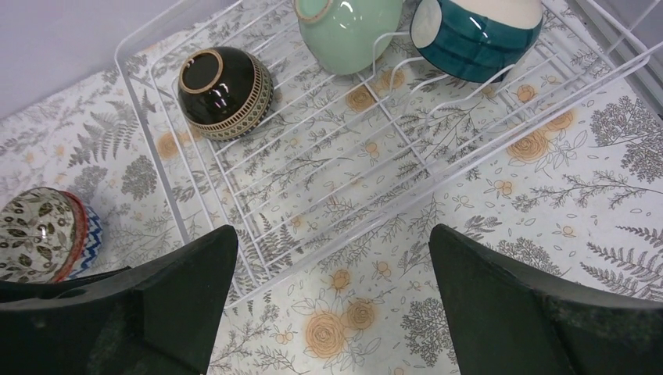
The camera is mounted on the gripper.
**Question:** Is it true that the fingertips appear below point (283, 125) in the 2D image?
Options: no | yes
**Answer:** yes

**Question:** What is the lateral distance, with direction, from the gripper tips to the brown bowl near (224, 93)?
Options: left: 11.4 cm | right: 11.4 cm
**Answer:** left: 11.4 cm

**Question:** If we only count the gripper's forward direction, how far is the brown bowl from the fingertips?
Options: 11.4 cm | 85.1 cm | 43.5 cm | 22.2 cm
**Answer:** 22.2 cm

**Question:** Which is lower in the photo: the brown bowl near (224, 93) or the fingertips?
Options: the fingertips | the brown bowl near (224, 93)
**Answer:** the fingertips

